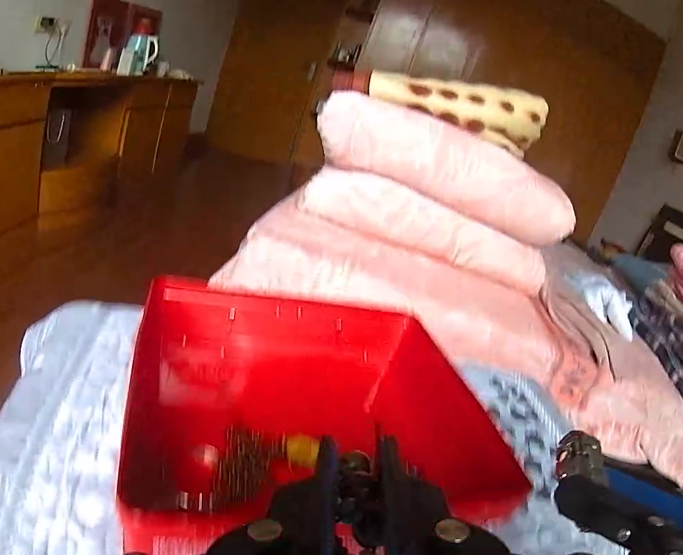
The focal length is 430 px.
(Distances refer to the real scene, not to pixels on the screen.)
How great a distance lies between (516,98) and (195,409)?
0.998 meters

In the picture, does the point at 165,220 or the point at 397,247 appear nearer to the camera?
the point at 397,247

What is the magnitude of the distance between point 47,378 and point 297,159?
3.750 m

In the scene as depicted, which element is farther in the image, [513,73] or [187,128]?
[513,73]

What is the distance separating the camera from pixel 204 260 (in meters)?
1.752

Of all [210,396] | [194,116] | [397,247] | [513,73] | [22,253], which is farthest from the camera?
[194,116]

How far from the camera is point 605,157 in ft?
10.102

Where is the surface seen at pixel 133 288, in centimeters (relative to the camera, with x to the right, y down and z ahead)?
(-73.8, 1.8, 140.6)

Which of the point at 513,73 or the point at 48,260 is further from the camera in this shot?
the point at 513,73

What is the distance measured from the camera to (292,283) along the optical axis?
81.1cm

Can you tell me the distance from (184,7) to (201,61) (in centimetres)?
65.7

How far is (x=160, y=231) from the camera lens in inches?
73.66

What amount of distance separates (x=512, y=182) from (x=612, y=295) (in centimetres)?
47.9

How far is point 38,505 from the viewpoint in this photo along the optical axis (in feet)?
0.596

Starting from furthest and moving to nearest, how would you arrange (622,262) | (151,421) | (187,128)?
(187,128)
(622,262)
(151,421)

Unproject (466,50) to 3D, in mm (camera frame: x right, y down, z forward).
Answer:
(945, -1838, 2974)

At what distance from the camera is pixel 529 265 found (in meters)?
1.001

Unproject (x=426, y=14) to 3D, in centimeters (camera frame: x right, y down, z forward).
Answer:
(63.1, -212.2, 290.6)

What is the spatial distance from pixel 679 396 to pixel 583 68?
3.093 metres

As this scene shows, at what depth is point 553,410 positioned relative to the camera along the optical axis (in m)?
0.462

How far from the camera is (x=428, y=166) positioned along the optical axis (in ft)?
3.032

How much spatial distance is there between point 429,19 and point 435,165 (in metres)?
2.743

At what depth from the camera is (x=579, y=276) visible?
1.220 meters
